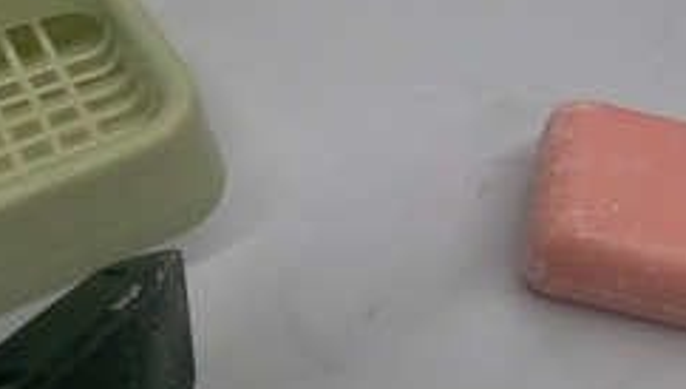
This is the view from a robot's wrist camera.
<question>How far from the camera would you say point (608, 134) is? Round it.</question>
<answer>15 centimeters or so.</answer>
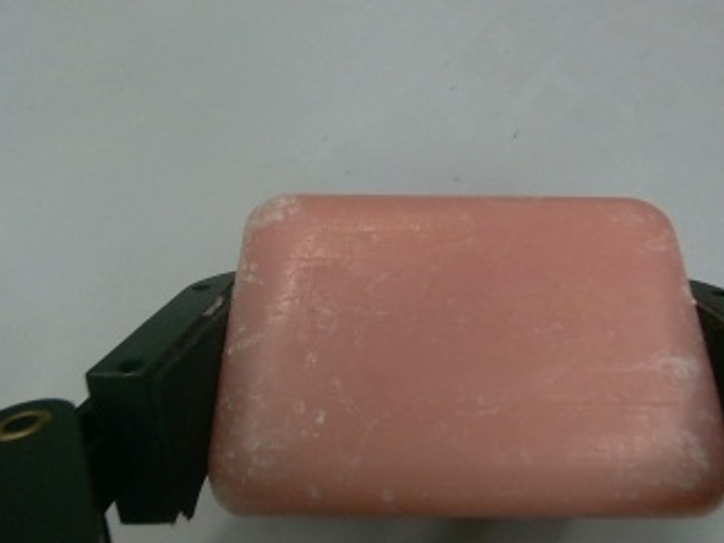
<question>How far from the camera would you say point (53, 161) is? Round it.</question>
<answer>16 centimeters or so.</answer>
